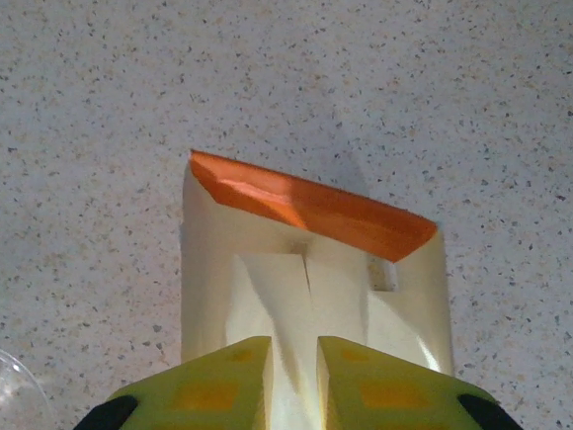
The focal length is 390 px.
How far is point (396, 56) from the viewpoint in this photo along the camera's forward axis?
8.81 inches

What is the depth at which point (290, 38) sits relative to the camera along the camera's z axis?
228 mm

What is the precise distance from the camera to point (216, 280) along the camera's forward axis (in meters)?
0.20

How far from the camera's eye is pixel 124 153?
0.715 ft

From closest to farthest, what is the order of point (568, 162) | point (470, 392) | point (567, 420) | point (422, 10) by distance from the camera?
point (470, 392) < point (567, 420) < point (568, 162) < point (422, 10)

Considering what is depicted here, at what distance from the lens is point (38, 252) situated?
0.21 m

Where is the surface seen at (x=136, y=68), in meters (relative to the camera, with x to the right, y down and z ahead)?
(-0.089, -0.087, 0.228)

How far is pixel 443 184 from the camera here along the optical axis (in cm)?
20.8

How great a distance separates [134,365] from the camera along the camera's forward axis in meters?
0.20

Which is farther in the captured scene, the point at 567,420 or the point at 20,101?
the point at 20,101

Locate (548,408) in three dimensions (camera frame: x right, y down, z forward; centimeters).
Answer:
(12.7, 9.4, 18.6)

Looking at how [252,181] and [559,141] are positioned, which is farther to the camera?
[559,141]

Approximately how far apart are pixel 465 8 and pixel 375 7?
5.4 centimetres

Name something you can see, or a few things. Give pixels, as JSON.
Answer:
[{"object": "filter pack", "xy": [406, 297]}, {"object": "coffee filter", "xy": [289, 297]}]

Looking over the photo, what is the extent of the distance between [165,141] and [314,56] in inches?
3.92

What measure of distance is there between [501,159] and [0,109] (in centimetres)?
28.9

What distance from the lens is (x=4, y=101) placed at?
8.94 inches
